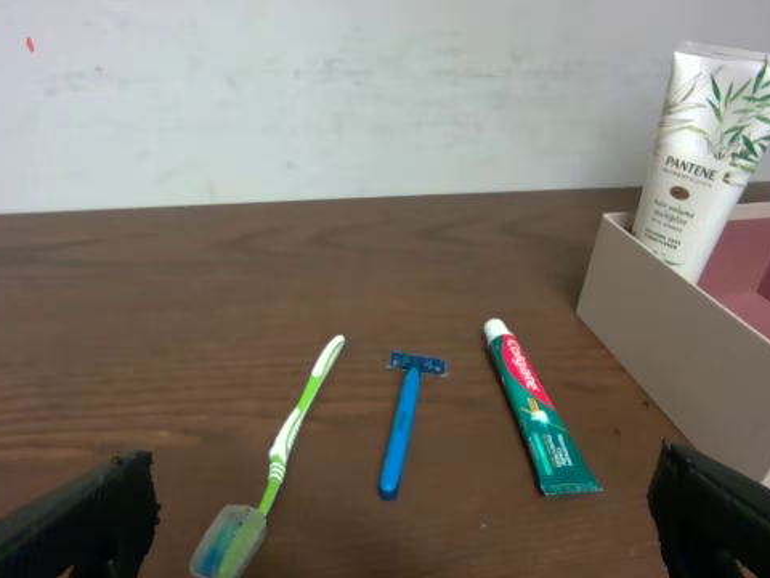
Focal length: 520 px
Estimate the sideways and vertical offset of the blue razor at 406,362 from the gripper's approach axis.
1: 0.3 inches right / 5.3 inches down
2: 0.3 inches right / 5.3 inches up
1: 0.3 inches right / 5.3 inches down

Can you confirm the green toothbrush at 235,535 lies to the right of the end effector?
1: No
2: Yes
1: No

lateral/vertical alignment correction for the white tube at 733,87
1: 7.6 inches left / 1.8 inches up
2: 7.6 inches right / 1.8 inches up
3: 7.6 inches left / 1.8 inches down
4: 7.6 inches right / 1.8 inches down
2: 7.6 inches right / 1.8 inches up

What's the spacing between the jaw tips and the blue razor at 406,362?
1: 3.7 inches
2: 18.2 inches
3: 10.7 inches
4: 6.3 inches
3: 10.7 inches

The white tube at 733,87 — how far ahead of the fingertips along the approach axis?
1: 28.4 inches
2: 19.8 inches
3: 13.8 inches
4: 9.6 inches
4: 9.6 inches

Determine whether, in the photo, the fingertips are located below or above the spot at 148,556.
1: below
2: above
2: above

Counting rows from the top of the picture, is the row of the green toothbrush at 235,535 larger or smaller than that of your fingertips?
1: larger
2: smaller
1: larger

